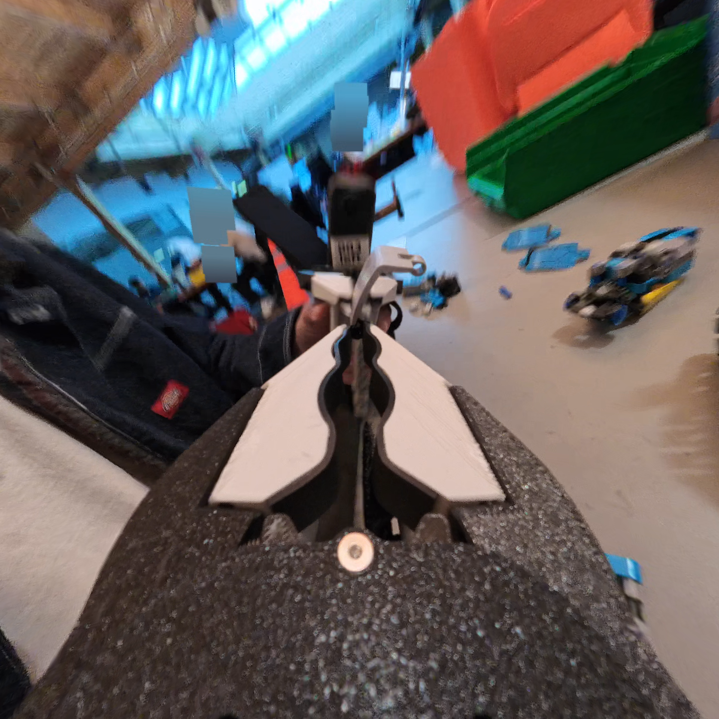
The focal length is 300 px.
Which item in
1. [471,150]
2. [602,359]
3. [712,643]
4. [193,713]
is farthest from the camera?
[471,150]

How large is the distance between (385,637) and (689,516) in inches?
7.54

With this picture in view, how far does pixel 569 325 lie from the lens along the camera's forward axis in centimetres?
27.2

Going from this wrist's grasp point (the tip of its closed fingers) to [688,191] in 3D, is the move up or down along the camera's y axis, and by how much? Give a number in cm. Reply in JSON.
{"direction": "up", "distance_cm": 16.4}

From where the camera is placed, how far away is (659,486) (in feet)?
0.53

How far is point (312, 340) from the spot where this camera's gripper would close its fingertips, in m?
0.16

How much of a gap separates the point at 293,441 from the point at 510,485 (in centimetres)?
5.2

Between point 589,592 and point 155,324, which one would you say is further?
point 155,324

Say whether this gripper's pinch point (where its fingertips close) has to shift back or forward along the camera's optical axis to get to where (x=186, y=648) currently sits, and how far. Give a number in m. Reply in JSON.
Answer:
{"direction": "back", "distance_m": 0.111}

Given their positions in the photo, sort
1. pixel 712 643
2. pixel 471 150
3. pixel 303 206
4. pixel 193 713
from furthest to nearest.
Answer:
pixel 303 206 > pixel 471 150 > pixel 712 643 > pixel 193 713

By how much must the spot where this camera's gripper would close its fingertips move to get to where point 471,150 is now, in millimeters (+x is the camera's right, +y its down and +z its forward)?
(214, -382, 422)

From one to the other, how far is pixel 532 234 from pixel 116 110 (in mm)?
5939

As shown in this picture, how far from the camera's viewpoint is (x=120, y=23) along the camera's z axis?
11.629 ft

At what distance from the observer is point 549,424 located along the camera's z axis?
21.5 cm

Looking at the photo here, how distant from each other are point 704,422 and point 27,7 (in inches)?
199.30

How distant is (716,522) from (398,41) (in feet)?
22.41

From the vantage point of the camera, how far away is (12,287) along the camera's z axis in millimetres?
269

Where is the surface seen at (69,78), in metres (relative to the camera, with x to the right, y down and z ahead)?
(-3.598, -3.482, 3.738)

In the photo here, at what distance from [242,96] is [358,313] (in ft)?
21.80

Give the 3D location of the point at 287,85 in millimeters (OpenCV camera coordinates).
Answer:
(-1166, -4425, 4880)

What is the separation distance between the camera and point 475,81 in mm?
543

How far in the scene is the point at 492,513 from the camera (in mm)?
61

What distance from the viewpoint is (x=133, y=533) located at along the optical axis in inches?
2.29

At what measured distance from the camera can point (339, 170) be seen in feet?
9.51

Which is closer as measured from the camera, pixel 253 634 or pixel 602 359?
pixel 253 634

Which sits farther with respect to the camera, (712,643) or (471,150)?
(471,150)

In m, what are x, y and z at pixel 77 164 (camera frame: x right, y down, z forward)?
(-4.064, -2.802, 4.345)
